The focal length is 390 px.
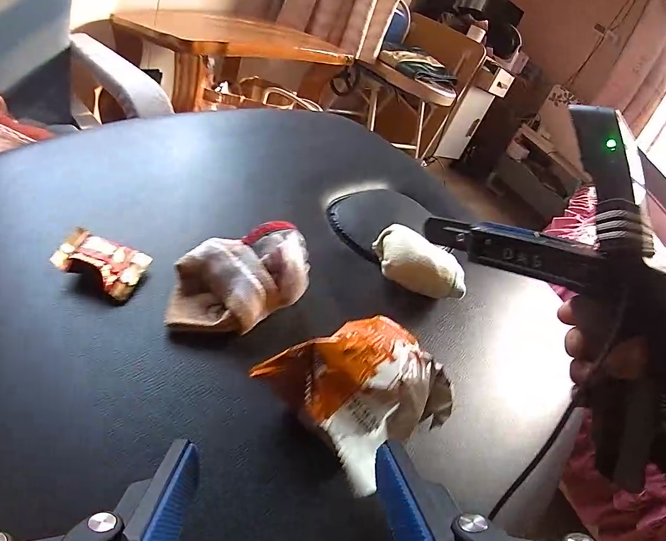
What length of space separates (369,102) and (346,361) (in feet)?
5.25

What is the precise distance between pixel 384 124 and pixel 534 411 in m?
1.80

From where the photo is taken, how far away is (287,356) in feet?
0.61

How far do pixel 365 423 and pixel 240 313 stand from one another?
98 mm

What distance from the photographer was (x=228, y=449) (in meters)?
0.18

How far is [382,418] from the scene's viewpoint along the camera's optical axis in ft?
0.57

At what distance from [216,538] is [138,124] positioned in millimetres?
423

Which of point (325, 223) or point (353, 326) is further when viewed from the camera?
point (325, 223)

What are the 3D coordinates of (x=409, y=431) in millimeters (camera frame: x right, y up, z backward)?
(41, -81, -183)

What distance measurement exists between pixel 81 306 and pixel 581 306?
0.29 meters

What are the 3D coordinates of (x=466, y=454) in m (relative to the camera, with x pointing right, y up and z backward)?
(0.096, -0.121, -0.233)

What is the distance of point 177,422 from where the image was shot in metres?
0.18

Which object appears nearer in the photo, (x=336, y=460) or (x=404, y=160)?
(x=336, y=460)

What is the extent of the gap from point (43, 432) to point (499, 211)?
2.31 metres

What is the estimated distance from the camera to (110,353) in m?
0.19

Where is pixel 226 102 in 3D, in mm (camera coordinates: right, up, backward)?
(-257, 442, -906)

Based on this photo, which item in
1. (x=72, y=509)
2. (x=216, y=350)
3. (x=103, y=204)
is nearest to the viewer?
(x=72, y=509)

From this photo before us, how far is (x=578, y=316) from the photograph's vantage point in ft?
0.60

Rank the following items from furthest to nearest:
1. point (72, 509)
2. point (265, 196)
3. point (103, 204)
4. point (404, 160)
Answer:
point (404, 160) > point (265, 196) > point (103, 204) > point (72, 509)

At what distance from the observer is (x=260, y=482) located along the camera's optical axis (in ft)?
0.57

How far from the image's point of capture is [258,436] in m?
0.19

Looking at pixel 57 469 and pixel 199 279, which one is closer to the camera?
pixel 57 469

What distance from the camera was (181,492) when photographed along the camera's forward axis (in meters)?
0.09
